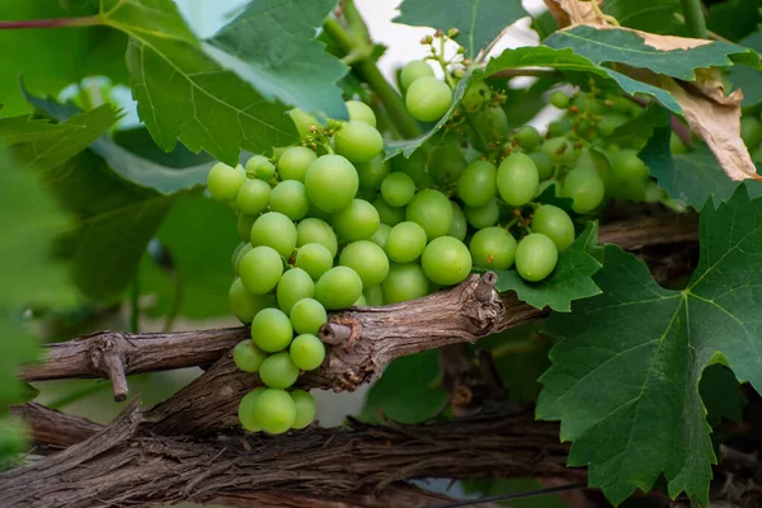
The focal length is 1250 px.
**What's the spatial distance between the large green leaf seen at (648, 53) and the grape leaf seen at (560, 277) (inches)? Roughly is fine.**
3 in

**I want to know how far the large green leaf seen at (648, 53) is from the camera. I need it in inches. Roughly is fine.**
15 in

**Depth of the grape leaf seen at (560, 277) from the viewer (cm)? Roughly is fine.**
39 cm

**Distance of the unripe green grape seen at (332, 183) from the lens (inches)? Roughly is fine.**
14 in

